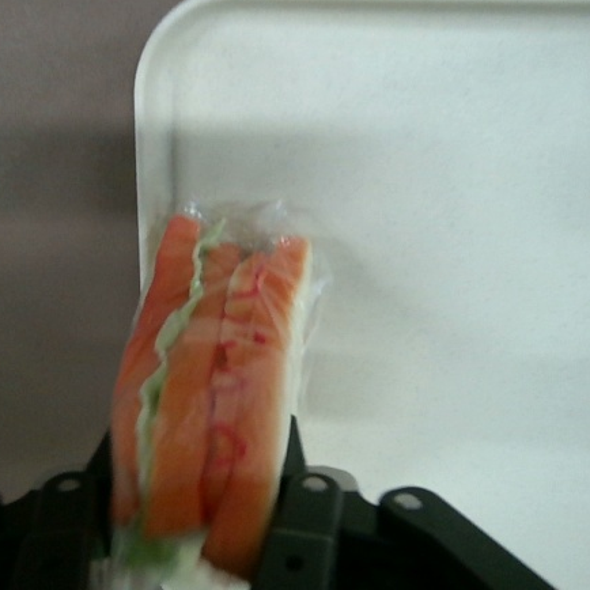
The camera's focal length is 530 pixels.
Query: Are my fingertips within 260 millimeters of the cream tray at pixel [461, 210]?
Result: Yes.
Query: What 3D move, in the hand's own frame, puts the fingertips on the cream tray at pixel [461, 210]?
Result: 85 millimeters right, 70 millimeters up, 26 millimeters forward.
